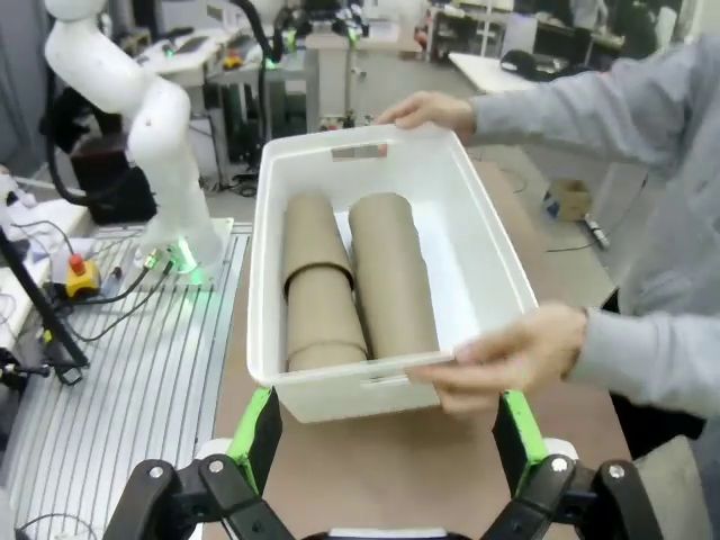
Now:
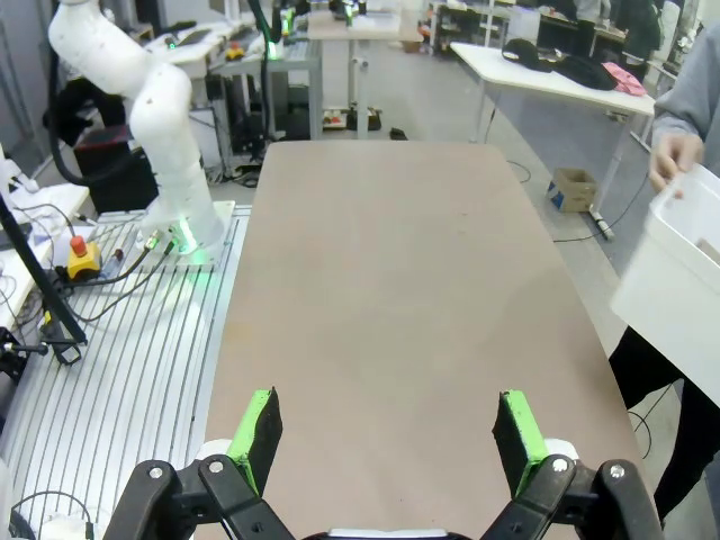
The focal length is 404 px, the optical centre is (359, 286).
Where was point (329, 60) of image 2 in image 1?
[326, 69]
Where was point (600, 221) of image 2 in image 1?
[596, 229]
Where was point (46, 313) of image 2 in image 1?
[47, 332]
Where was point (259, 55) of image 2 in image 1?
[256, 64]
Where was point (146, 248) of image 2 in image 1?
[145, 267]
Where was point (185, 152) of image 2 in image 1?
[184, 173]
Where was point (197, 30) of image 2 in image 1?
[194, 37]
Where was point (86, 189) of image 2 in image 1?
[84, 208]
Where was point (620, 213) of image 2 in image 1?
[616, 222]
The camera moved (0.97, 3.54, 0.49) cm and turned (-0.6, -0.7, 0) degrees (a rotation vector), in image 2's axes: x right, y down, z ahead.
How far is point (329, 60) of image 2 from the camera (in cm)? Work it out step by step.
In image 1: (326, 69)
Lens distortion: too large to triangulate
Depth ~ 400.6 cm
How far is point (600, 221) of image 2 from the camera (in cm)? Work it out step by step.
In image 1: (596, 229)
Lens distortion: too large to triangulate
Depth ~ 228.1 cm
